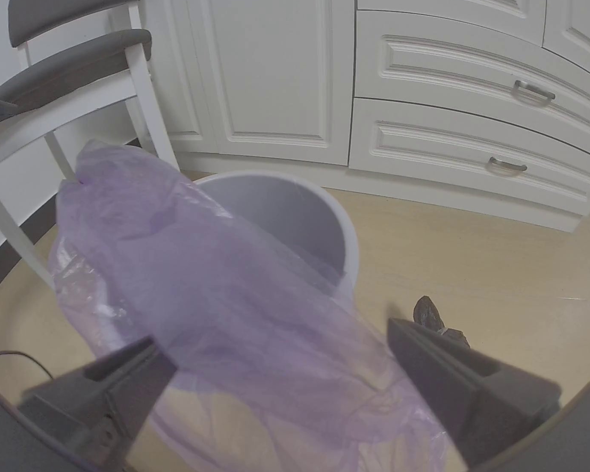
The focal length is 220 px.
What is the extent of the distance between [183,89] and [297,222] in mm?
569

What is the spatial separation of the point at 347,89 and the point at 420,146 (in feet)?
0.687

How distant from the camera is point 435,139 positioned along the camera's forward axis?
42.3 centimetres

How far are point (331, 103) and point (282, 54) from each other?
15.7 cm

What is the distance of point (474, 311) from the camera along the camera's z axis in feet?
1.122

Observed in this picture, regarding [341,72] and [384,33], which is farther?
[341,72]

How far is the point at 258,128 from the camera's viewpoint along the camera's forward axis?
21.45 inches

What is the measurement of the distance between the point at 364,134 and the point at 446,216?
12.05 inches

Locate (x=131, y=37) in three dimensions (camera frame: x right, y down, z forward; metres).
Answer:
(-0.209, -0.248, 0.170)

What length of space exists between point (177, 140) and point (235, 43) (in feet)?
1.290

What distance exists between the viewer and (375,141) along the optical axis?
47.8cm

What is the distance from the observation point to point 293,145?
552 mm

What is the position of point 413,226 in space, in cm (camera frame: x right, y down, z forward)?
(28.8, -1.9, 50.4)

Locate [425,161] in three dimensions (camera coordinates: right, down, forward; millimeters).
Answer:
(316, -172, 469)

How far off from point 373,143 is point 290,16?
0.341 m

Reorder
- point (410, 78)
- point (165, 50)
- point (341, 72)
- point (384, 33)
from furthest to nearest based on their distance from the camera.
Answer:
point (165, 50) → point (341, 72) → point (410, 78) → point (384, 33)

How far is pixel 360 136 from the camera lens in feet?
1.572

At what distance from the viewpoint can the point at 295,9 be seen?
312mm

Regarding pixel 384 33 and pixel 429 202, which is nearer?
pixel 384 33

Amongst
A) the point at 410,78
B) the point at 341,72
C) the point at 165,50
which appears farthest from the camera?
the point at 165,50

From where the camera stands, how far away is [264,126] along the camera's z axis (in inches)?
21.10

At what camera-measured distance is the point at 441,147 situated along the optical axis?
16.91 inches

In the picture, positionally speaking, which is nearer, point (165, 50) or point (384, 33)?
point (384, 33)
